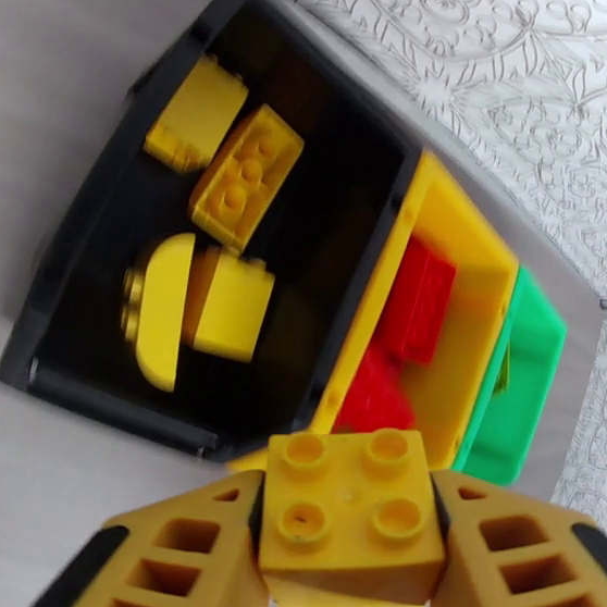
**Question:** Is the yellow container at pixel (x=438, y=213) beyond where the jaws end up after a 7 cm advance along their pointing direction? Yes or no?
**Answer:** yes

**Question:** In the wrist-mounted camera's picture, how far above or below the tool's aim does the lego at pixel (x=231, y=199) appear?
**Answer:** 2.1 cm up

**Question:** Tell the distance of the fingers tips to the yellow brick at pixel (x=351, y=528).
**Answer:** approximately 1.9 cm

**Question:** Please estimate how far the lego at pixel (x=231, y=199) lies ahead of the gripper tips along its pointing axis.
**Answer:** approximately 14.3 cm

**Question:** The yellow container at pixel (x=438, y=213) relative to the end effector axis, up/down, as seen from the wrist camera?
**Answer:** 0.4 cm up

**Question:** For the lego at pixel (x=231, y=199), what's the left/right correction for the gripper?
**Answer:** 4.9 cm left

**Question:** Does the yellow container at pixel (x=438, y=213) lie on the left-hand or right-hand side of the gripper?
**Answer:** right

